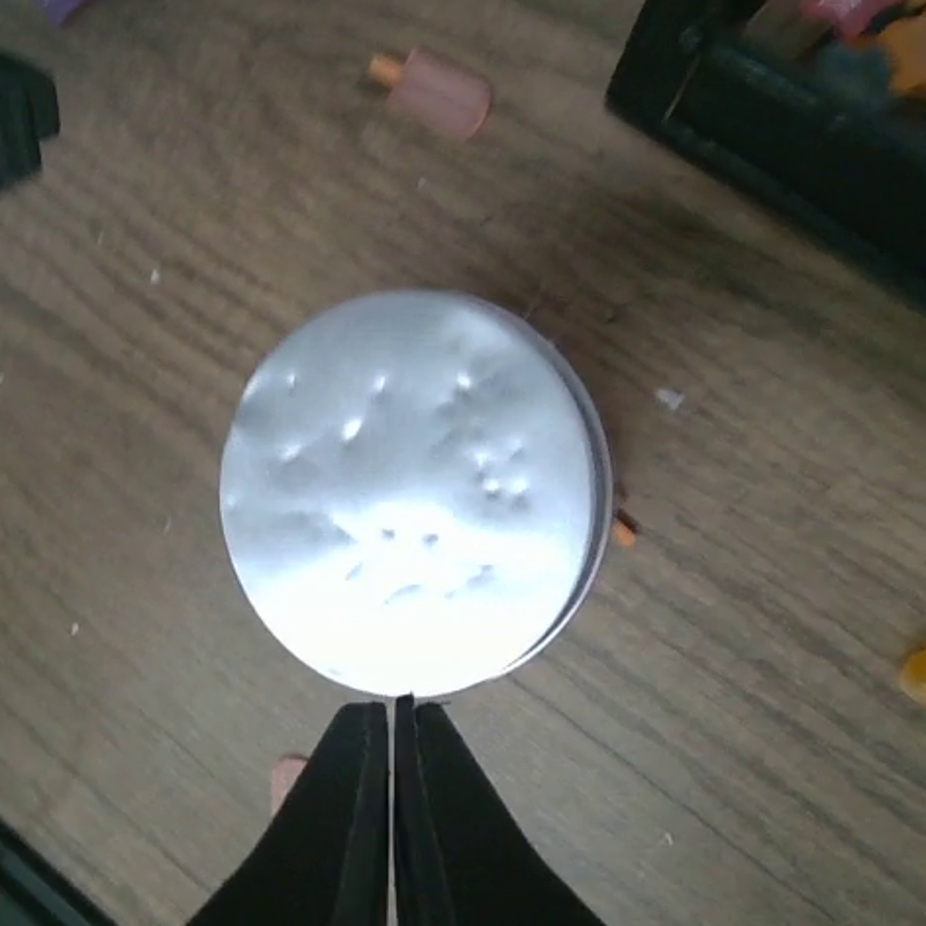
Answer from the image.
Find the true width of the pink ice-lolly-shaped sweet located at (440, 93). [mm]
16 mm.

depth from camera for the pink ice-lolly-shaped sweet located at (440, 93)
A) 49 mm
B) 103 mm
C) 24 mm
D) 213 mm
D)

